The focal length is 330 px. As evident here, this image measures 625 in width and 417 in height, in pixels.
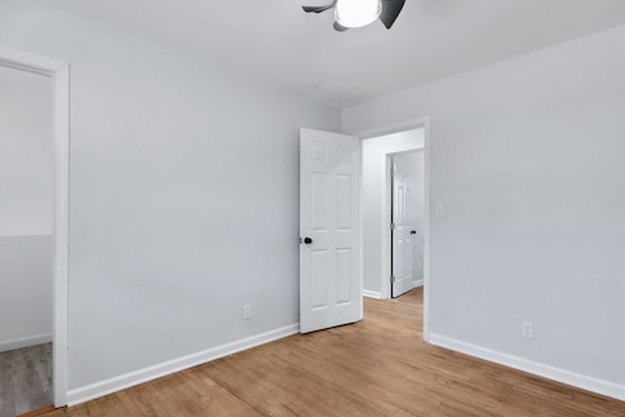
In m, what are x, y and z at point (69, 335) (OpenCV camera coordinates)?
(-1.60, 0.83, 1.99)

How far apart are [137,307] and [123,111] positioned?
1430mm

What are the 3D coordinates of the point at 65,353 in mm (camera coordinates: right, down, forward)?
(-1603, 936, 1959)

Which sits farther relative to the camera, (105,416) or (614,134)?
(614,134)

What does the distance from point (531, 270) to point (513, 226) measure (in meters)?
0.37

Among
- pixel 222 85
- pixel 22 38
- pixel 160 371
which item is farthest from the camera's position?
pixel 222 85

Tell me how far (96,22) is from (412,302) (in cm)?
465

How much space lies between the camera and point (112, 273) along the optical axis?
219 cm

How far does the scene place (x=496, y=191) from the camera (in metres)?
3.01

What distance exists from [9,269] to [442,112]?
4.35 m

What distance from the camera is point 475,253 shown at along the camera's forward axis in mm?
3100

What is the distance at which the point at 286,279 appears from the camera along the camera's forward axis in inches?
134

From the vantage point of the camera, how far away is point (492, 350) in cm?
297

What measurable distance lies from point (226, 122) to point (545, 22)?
241 cm

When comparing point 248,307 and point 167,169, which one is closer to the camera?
point 167,169

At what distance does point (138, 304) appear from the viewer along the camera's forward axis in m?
2.32

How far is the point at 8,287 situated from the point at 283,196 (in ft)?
9.00

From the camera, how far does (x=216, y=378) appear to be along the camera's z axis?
242 cm

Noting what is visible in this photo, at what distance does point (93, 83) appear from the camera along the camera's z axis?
2152 mm

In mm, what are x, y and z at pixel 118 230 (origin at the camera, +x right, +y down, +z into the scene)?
(-1391, 158, 2229)

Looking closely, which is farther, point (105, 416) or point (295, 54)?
point (295, 54)

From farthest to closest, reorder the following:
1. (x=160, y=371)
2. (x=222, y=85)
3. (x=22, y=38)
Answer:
(x=222, y=85)
(x=160, y=371)
(x=22, y=38)

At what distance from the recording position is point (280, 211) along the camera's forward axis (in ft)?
11.1
